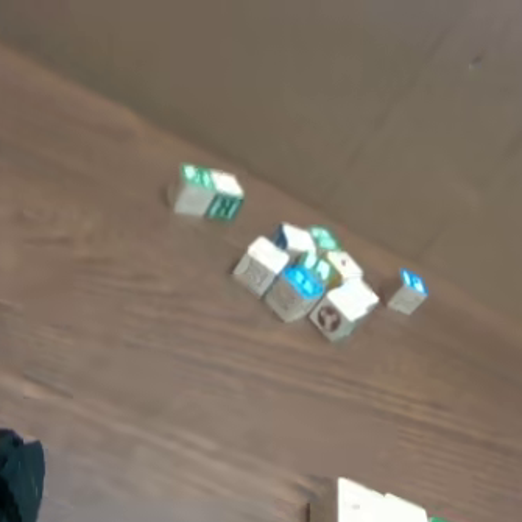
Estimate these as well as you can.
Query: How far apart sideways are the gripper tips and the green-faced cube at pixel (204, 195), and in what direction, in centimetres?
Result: Left 6.2 centimetres
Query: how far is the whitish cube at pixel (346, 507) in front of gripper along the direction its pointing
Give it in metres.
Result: 0.111 metres
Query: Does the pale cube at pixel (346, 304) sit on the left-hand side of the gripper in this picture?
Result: No
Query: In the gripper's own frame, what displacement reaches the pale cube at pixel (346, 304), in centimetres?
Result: Right 5.9 centimetres, down 12.7 centimetres, forward 29.4 centimetres
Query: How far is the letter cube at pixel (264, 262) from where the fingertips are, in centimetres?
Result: 30.8 centimetres
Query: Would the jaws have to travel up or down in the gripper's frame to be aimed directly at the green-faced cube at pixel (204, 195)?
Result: Down
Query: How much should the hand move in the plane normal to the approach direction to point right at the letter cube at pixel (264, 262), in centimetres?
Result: Left 0.8 centimetres, down 9.0 centimetres
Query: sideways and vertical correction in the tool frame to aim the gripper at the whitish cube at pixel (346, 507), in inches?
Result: Right 1.5 inches, down 5.7 inches
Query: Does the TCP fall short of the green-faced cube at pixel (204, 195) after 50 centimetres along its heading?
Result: No
